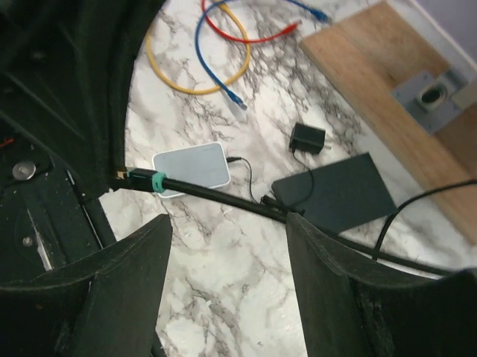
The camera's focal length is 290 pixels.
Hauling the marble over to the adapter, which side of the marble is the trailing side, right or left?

left

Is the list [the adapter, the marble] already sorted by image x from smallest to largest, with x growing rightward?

no

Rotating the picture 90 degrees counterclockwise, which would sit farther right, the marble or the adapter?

the marble

